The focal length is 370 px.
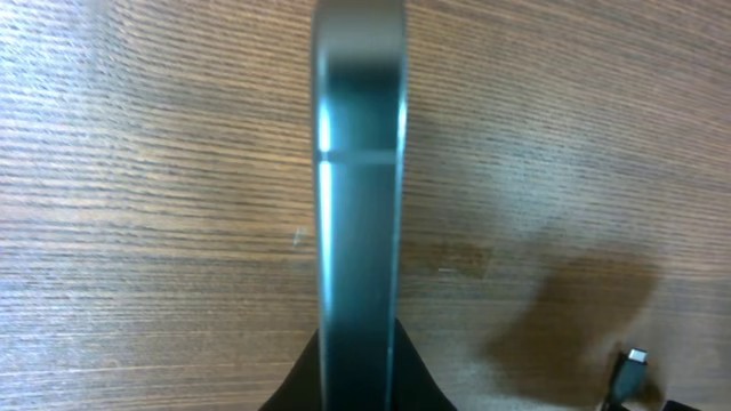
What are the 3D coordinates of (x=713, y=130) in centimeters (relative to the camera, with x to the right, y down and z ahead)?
(17.7, -3.9, 18.7)

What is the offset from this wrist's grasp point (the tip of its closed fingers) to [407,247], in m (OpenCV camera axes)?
(0.018, -0.017, 0.061)

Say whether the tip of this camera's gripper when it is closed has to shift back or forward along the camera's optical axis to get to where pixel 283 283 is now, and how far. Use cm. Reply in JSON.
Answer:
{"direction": "forward", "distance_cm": 5.0}

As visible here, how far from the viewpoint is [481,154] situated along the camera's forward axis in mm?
155

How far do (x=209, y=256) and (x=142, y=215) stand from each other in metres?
0.03

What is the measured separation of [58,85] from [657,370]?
32.3cm

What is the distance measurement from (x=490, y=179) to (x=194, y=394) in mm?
151

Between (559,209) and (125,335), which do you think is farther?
(559,209)

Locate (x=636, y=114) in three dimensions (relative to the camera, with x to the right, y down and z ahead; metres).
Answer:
(0.127, -0.043, 0.172)

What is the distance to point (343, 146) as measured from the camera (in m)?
0.05

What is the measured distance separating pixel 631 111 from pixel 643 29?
35mm

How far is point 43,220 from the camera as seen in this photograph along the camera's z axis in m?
0.12

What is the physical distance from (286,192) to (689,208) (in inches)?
8.29

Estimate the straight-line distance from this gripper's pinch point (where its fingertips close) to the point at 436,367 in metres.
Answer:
0.10

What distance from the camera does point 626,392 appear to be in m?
0.22

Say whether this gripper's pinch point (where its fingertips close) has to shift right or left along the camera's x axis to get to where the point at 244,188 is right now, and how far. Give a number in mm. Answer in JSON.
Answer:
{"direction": "left", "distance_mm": 43}

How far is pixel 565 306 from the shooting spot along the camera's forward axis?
189 mm

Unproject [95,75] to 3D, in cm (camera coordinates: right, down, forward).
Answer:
(-8.4, -4.1, 11.3)

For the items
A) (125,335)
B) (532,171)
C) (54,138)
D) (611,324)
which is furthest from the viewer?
(611,324)

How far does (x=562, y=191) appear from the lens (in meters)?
0.17

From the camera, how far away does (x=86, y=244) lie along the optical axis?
124 mm

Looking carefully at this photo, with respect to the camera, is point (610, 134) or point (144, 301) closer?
point (144, 301)

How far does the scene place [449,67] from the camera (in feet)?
0.47

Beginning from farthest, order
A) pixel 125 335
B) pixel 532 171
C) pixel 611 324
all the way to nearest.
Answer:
1. pixel 611 324
2. pixel 532 171
3. pixel 125 335

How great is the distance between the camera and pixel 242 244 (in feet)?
0.45

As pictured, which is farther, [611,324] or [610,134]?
[611,324]

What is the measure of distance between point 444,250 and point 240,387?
103 mm
